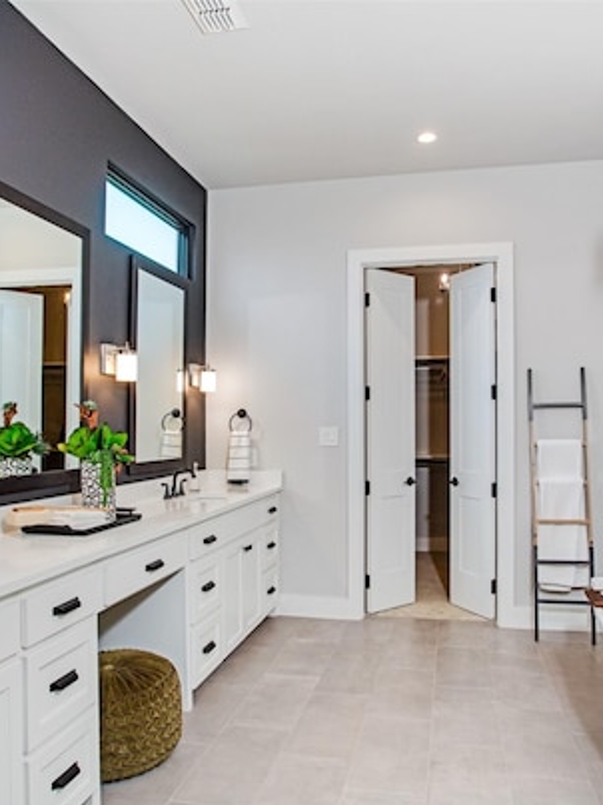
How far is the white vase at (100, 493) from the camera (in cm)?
265.8
